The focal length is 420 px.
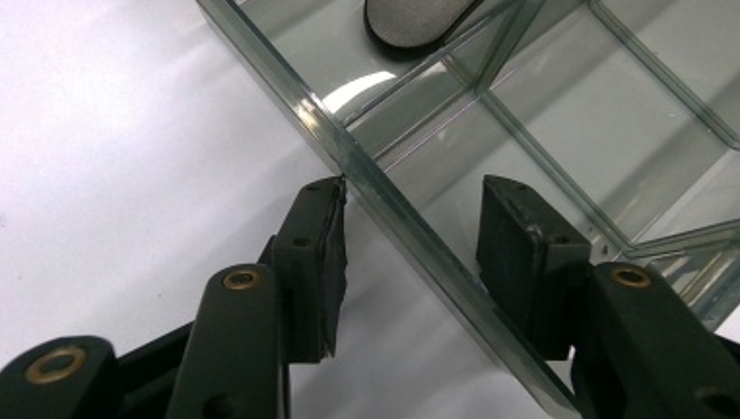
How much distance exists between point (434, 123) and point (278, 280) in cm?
6.9

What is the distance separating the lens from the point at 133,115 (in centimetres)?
11.6

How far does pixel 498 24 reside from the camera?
3.36 inches

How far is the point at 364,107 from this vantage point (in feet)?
0.385

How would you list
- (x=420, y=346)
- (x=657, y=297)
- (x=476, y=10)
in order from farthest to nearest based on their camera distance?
1. (x=476, y=10)
2. (x=420, y=346)
3. (x=657, y=297)

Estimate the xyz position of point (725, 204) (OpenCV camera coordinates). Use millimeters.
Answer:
(102, -1, 116)

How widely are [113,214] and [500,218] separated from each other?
0.095 metres

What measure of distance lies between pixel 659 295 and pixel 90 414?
0.072 m

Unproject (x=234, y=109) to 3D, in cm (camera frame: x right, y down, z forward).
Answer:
(-3.7, -2.7, 11.7)

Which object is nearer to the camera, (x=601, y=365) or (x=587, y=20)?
(x=601, y=365)

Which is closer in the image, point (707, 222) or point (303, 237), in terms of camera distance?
point (303, 237)

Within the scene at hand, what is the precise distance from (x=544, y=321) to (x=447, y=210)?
0.156ft

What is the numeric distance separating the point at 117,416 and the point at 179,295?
0.056 meters

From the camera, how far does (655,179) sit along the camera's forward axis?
11.6cm

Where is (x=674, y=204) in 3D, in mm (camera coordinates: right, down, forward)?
(86, -1, 115)

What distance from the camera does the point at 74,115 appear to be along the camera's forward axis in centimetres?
11.5

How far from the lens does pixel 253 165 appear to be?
114mm

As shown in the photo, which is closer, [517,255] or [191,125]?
[517,255]

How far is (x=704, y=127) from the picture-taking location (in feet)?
0.396

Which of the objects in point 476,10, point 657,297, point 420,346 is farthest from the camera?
point 476,10

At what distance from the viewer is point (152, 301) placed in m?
0.105

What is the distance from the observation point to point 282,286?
0.223ft

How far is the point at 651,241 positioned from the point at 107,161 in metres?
0.146
